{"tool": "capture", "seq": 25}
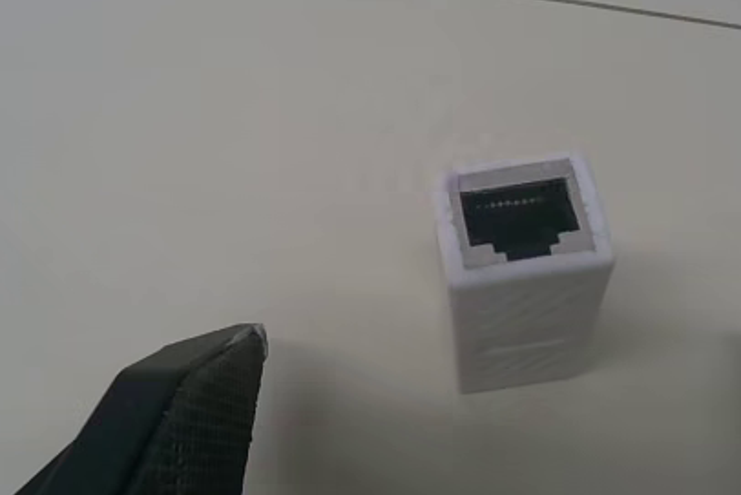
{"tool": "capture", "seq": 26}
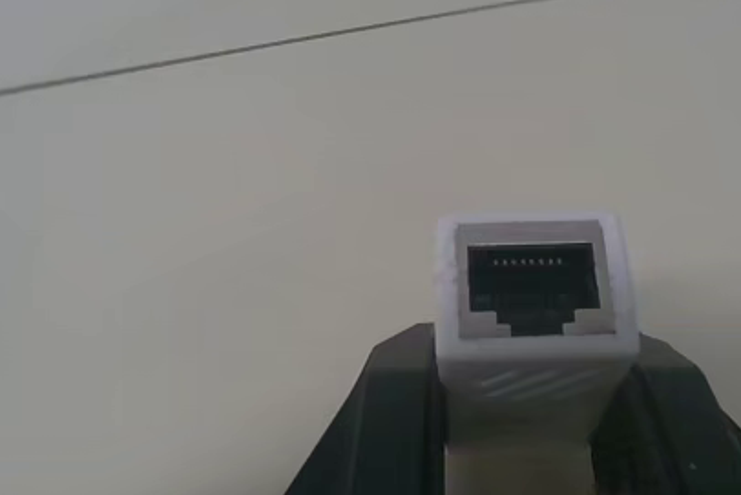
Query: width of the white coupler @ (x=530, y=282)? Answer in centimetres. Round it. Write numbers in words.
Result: Two centimetres.
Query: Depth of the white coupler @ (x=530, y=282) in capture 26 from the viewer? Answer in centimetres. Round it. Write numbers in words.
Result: Eight centimetres.
